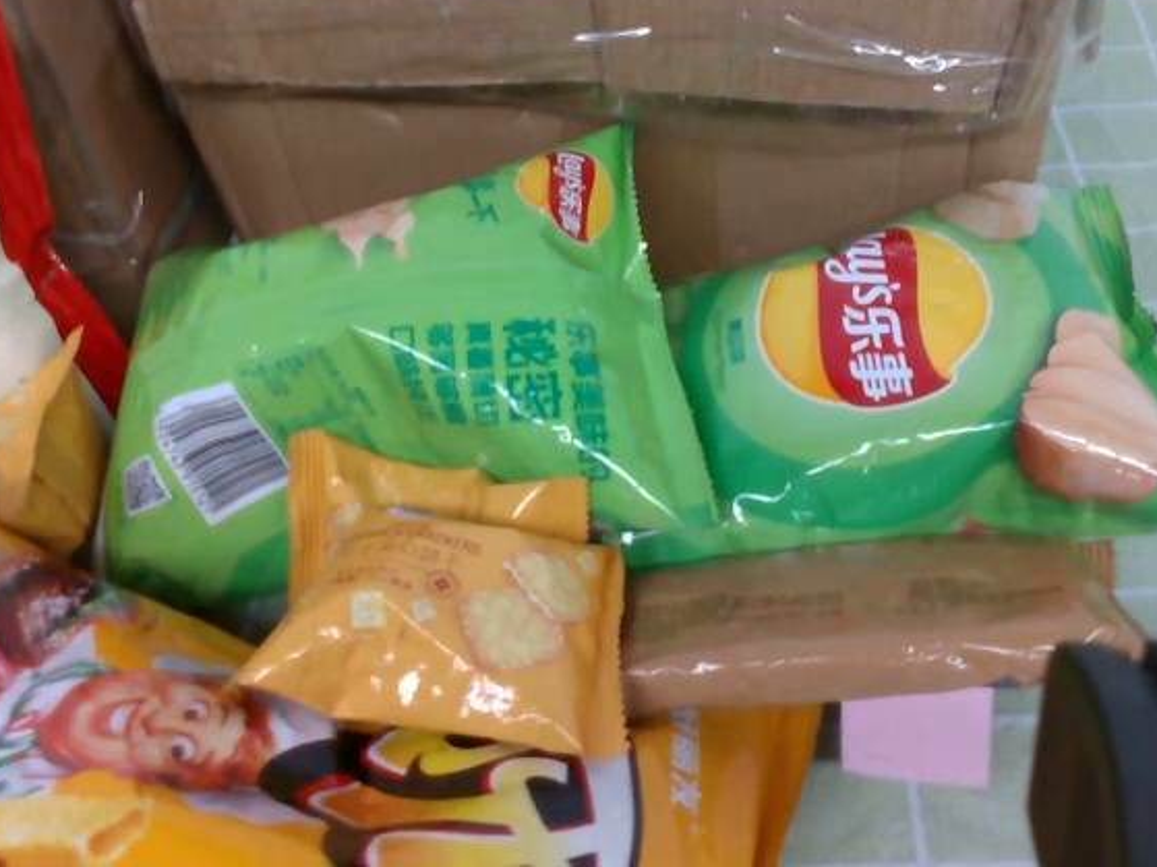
With a close-up lens at one fixed working distance, which of the pink card @ [913, 737] or the orange pack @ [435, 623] would take less scanning to image completely?
=> the pink card
If a scanner moves across this frame left to right, which of the orange pack or the pink card @ [913, 737] gets scanned earlier?
=> the orange pack
If the orange pack were slid straight toward the pink card @ [913, 737], would it move right or left across the image?
=> right
If the pink card @ [913, 737] were used as a stand-in for the size of the orange pack, would that underestimate or overestimate the size of the orange pack?
=> underestimate
If a marble started at the big yellow snack bag @ [40, 443] and rolled straight toward the left edge of the photo, would it cross the photo's centre line?
=> no
